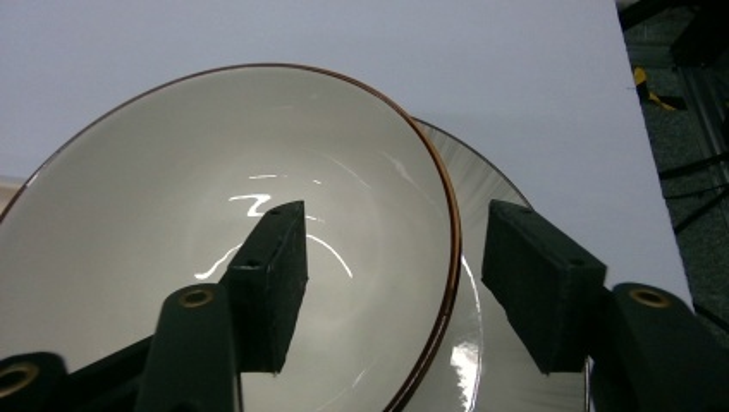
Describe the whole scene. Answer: A glossy white dish with a brown rim sits in front of a clear, glass-like dish on a pale tabletop. Two dark gripper fingers reach in from the bottom, on either side of the white dish's right rim. A dark floor with some black equipment shows at the right edge.
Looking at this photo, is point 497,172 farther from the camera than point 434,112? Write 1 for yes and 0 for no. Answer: 0
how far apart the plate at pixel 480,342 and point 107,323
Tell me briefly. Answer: It's about 12.3 cm.
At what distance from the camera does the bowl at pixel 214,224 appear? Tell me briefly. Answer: It's about 14.1 cm away.
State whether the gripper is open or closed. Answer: The gripper is open.
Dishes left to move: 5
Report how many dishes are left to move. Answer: There are 5 dishes left to move.
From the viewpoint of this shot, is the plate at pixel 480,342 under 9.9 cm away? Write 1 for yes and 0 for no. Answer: 0
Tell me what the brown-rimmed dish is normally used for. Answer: Holding or serving food
